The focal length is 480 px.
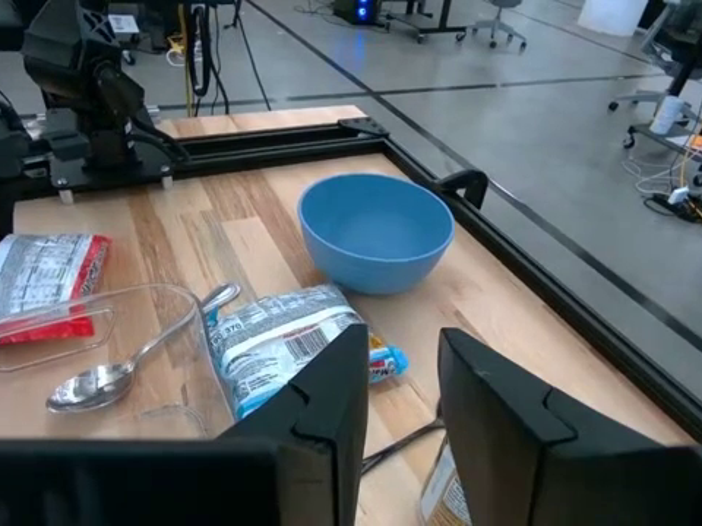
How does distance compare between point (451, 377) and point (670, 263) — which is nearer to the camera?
point (451, 377)

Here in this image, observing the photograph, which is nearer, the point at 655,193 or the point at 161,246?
the point at 161,246

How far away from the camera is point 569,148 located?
3.14 meters

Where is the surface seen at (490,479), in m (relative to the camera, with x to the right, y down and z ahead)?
(0.022, 0.034, 0.073)

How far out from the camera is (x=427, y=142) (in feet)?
9.69

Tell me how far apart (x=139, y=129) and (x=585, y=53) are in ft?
18.74

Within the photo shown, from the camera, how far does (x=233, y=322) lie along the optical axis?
1.217ft

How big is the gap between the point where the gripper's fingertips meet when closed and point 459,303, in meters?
0.38

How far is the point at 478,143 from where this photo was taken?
304.1cm

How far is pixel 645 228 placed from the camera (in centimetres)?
245.2

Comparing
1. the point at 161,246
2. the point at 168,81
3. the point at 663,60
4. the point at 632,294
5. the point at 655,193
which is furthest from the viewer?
the point at 663,60

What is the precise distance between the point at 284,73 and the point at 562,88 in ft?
7.94

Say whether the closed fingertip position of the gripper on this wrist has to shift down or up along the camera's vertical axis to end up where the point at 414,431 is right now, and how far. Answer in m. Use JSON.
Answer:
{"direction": "down", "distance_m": 0.107}

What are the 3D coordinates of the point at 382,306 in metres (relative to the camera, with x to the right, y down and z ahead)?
(0.031, 0.042, 0.459)

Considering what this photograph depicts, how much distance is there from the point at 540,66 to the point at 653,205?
251.5 centimetres

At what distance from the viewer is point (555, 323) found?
46.4cm

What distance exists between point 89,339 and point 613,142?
369.6 centimetres

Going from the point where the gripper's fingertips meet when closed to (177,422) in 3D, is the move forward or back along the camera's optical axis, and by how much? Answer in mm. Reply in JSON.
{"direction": "forward", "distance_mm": 233}

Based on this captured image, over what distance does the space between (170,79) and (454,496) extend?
3.45m

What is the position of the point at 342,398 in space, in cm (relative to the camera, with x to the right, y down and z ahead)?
(-0.1, 2.0, 7.0)

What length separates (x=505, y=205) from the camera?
2464mm

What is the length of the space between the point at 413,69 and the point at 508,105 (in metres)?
0.93

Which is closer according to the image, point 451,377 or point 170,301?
point 451,377

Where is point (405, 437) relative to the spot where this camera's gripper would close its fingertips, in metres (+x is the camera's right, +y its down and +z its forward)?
(0.028, 0.110, 0.242)

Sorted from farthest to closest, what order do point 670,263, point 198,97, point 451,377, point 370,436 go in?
point 670,263, point 198,97, point 370,436, point 451,377

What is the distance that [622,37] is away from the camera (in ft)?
17.52

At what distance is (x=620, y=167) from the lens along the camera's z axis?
299.9 centimetres
